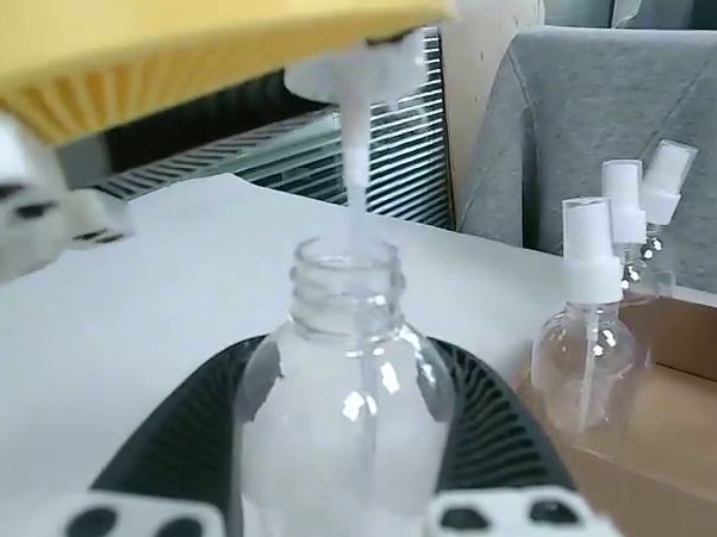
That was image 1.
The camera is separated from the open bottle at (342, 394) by 10 centimetres.
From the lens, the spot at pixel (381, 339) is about 10 centimetres away.
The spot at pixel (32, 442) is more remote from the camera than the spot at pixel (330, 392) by 22 centimetres.
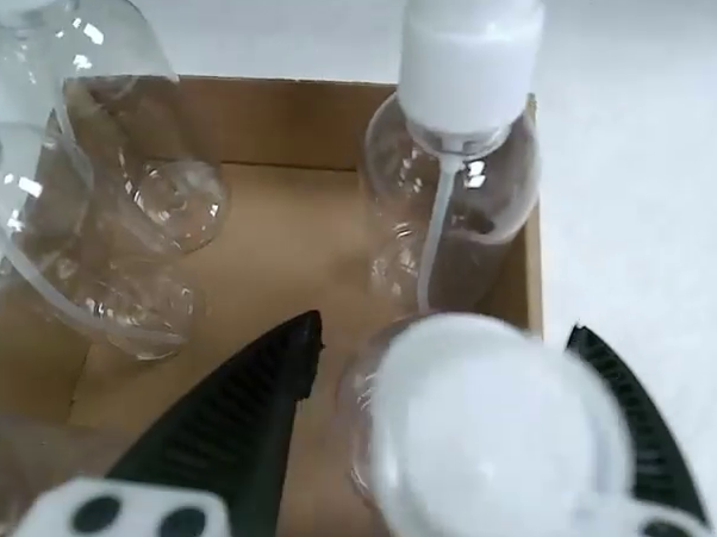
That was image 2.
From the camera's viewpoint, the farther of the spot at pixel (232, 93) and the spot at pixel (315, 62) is the spot at pixel (315, 62).
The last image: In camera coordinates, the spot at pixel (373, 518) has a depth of 18 centimetres.
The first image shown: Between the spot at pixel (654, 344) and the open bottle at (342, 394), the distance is 32 centimetres.
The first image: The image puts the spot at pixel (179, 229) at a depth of 61 centimetres.
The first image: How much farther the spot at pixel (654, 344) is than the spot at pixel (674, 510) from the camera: 14 centimetres.
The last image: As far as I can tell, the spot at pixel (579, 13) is 26 centimetres from the camera.
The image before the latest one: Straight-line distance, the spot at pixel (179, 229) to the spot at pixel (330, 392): 55 centimetres.
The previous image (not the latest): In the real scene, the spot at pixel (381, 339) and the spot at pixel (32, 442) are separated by 30 centimetres, point to point.
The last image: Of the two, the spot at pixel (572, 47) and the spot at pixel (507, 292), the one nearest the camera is the spot at pixel (507, 292).
